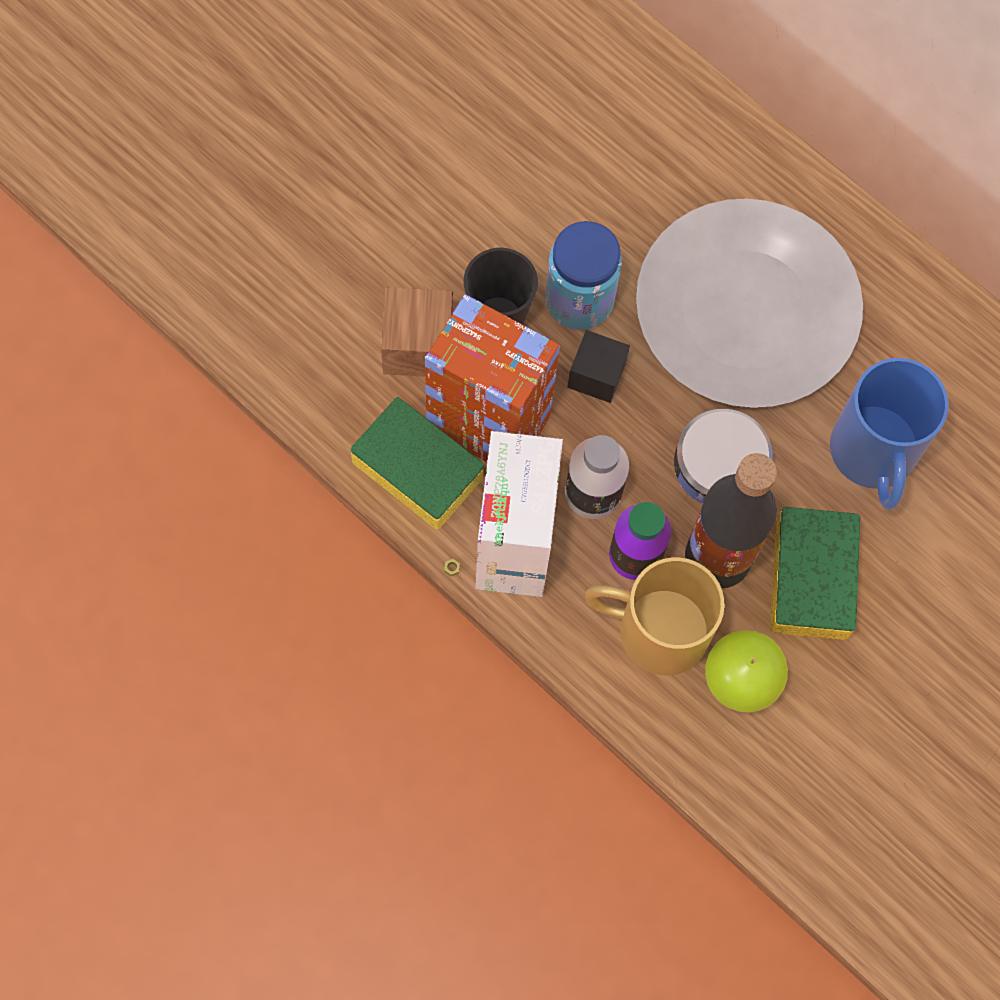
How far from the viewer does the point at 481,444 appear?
1.733 metres

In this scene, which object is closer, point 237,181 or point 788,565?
point 788,565

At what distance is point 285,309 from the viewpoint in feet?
5.941

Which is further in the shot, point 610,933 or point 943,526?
point 610,933

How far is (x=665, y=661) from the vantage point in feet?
5.461

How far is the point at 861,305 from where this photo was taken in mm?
1803

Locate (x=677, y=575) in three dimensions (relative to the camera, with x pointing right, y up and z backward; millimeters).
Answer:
(152, -65, -1683)

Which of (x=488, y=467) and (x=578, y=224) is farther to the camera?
(x=578, y=224)

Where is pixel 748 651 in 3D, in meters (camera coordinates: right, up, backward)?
(0.209, -0.127, -1.655)

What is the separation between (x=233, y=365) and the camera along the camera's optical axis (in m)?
1.792

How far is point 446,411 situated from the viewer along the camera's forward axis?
1705 millimetres

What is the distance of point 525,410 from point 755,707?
318 millimetres

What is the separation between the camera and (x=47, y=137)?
186.0 centimetres

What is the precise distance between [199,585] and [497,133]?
38.21 inches

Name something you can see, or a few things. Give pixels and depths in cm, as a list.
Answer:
- plate (749, 303): 182.0 cm
- sponge (815, 573): 170.6 cm

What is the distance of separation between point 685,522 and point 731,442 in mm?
82

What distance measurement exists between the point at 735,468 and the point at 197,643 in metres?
1.080

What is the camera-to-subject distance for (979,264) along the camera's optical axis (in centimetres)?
204.0
